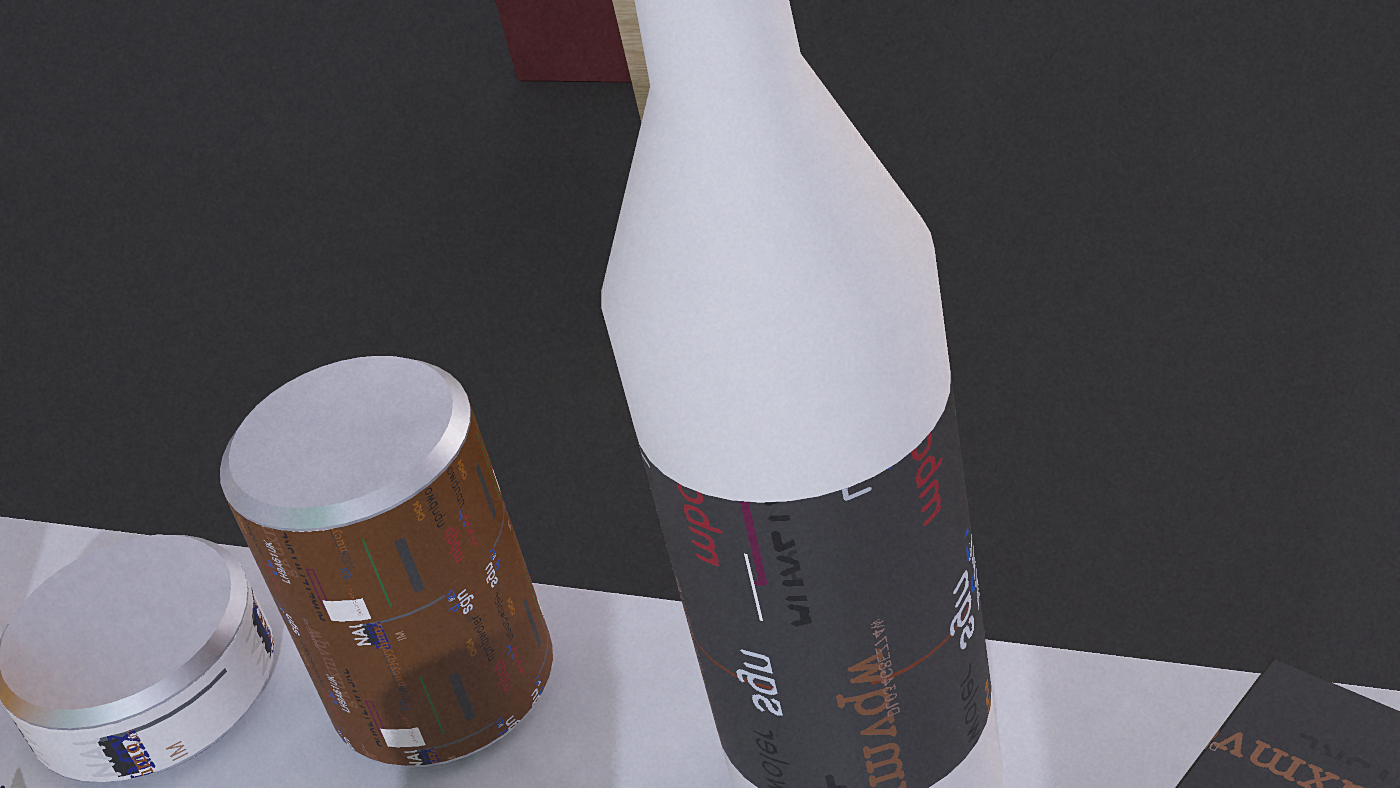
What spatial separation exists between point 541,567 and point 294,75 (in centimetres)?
121.6

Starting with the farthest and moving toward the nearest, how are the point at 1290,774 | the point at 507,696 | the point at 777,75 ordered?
the point at 507,696
the point at 777,75
the point at 1290,774

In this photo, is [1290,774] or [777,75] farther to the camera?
[777,75]

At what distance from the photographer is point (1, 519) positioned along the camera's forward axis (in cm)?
70.4

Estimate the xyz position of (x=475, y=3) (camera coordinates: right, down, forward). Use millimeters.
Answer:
(-344, -598, 2802)

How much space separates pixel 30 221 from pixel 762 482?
2.342 metres

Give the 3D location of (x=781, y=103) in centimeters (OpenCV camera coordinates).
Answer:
(1.7, -5.9, 37.1)

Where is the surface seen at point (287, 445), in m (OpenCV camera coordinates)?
(-0.118, 0.015, 0.522)

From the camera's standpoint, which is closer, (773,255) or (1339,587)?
(773,255)

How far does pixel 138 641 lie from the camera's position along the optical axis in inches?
22.94

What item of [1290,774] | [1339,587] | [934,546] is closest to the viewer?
[1290,774]

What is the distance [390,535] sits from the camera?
50.4cm

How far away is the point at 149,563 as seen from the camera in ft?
2.006

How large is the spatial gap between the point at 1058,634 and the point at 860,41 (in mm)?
1123

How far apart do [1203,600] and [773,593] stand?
4.147 feet

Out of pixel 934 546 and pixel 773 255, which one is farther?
pixel 934 546

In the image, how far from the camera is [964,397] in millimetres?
1878

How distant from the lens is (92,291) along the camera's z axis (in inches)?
92.88

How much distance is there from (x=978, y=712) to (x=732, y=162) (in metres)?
0.182

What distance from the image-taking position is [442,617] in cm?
52.8

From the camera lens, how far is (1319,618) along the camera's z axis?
5.147 feet

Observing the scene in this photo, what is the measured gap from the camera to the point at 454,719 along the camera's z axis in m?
0.550

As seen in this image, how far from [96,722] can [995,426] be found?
1.362m
